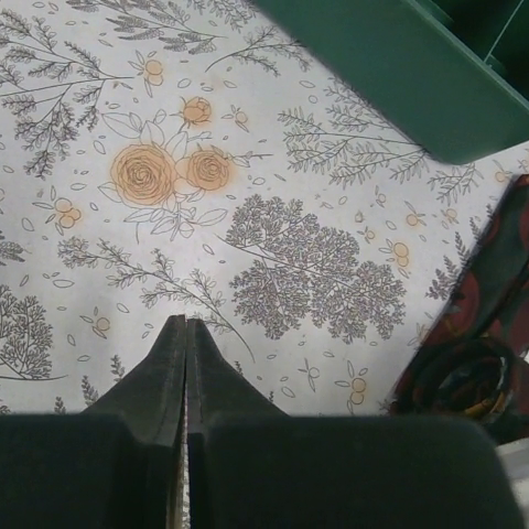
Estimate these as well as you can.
<question>Figure out whether the green tray at column 484, row 72 lies left or right of the hand.</question>
<answer>right</answer>
<question>Along the gripper's pointing direction, how far is the fingertip plane from the green tray at column 484, row 72, in cm?</question>
<answer>16.2 centimeters</answer>
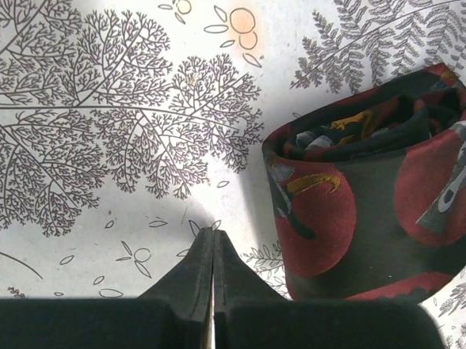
<question>Figure out whether the fabric at column 376, row 162 lies left or right of the hand.</question>
<answer>right</answer>
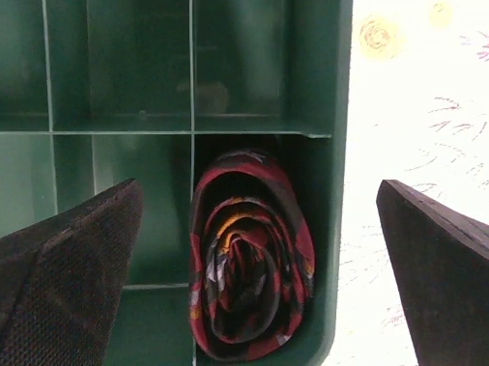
<question>Figure out whether the rigid green plastic tray at column 98, row 40 lies left or right of the hand.</question>
<answer>left</answer>
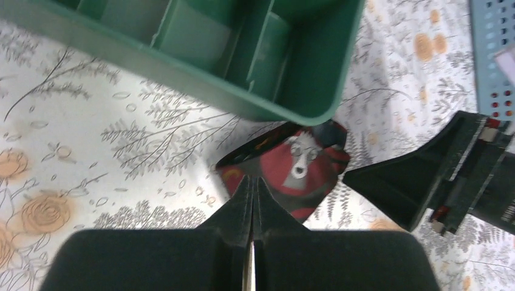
<question>Figure out whether the fabric at column 115, row 145 lies left or right of the hand.</question>
<answer>left</answer>
